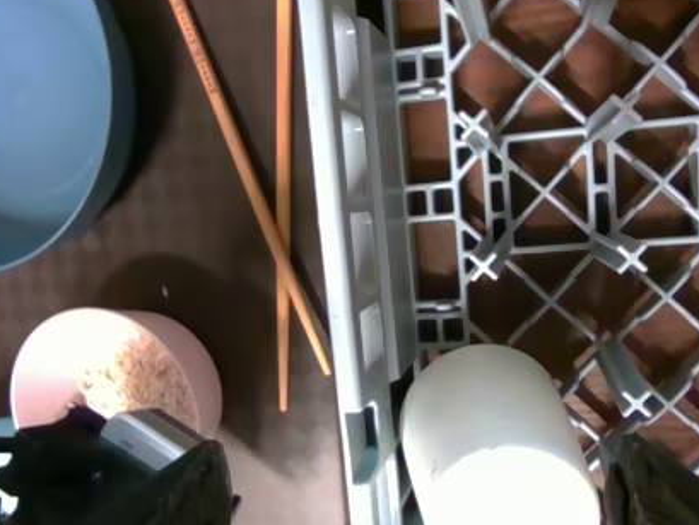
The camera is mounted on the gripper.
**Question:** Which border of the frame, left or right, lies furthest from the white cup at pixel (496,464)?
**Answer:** Left

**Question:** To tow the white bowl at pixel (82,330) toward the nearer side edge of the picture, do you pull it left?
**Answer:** Yes

